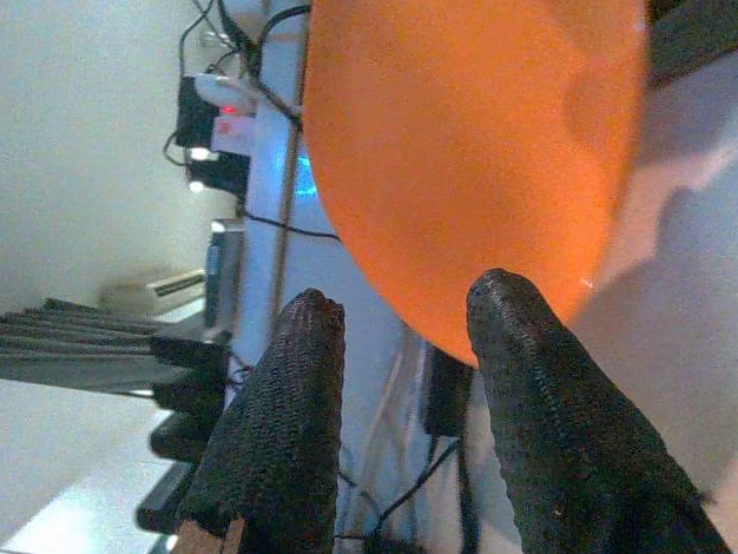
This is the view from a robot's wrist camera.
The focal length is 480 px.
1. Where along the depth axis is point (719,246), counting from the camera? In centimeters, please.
Somewhere near 13.3 cm.
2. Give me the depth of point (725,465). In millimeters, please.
118 mm, roughly.
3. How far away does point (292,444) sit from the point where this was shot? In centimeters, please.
6.3 cm.
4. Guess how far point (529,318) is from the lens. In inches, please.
Close to 3.1 in.
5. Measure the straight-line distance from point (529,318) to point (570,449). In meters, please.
The distance is about 0.024 m.
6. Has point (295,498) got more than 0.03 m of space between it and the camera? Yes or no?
yes
